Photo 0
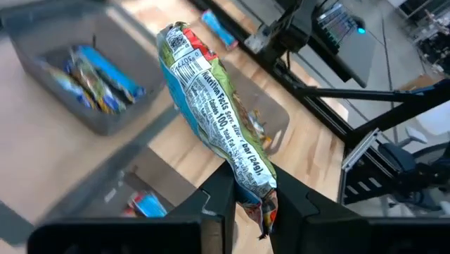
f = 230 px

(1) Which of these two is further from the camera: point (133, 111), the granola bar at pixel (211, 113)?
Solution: point (133, 111)
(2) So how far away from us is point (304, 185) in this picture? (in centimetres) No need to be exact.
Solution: 8
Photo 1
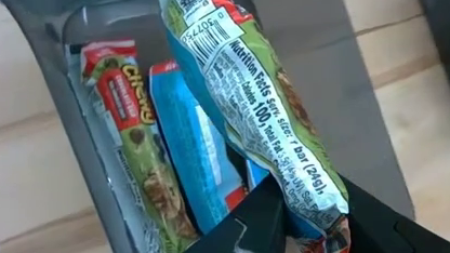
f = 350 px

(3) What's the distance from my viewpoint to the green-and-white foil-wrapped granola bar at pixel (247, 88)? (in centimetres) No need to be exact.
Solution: 10
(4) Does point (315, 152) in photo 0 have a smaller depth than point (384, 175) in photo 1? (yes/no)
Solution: no
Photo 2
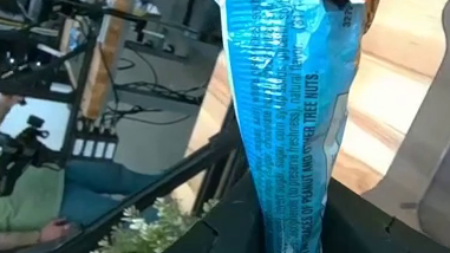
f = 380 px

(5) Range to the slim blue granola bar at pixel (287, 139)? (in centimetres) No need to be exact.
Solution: 7
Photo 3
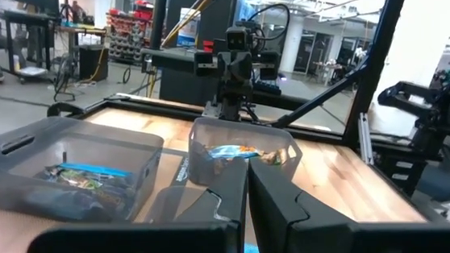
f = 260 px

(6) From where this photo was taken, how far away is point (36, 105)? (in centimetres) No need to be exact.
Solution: 261
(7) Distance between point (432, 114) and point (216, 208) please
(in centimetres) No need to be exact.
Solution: 99
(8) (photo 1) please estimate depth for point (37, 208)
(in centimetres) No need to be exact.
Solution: 20
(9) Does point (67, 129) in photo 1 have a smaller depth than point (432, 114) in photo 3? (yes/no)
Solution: yes
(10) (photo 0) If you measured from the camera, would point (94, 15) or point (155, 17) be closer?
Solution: point (94, 15)
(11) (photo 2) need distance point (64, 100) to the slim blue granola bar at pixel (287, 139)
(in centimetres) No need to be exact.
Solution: 168
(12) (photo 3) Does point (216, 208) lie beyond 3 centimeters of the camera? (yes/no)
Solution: yes
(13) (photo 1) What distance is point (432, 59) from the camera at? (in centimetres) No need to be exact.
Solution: 27
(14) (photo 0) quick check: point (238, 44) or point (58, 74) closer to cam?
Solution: point (58, 74)
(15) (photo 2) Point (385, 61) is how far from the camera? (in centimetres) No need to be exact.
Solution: 37
